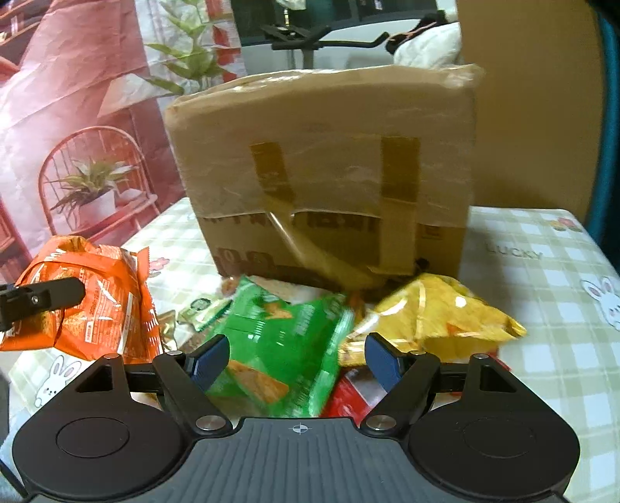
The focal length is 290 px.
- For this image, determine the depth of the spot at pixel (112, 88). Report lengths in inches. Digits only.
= 26.9
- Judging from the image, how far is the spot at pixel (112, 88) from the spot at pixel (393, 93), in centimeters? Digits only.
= 99.5
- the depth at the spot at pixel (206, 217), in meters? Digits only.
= 0.317
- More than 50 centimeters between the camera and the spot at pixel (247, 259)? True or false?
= false
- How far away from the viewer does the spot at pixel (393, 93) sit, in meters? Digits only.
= 0.167
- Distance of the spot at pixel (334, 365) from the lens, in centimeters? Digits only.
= 19.4
